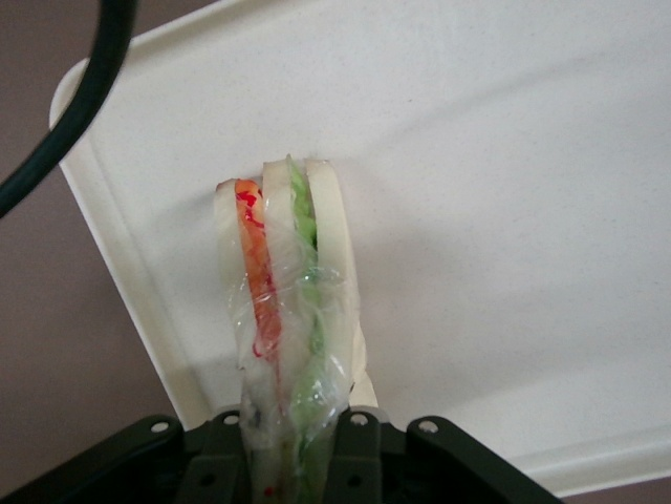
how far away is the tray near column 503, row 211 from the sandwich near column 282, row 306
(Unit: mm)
Somewhere around 112 millimetres.
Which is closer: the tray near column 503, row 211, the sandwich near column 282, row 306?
I'd say the sandwich.
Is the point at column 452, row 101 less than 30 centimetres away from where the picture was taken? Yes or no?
Yes.
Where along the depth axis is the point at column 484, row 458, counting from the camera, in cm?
That's 9.9 centimetres.
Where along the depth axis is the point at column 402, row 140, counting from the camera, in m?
The depth is 0.180 metres.
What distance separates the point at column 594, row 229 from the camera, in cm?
18.3 centimetres or so.
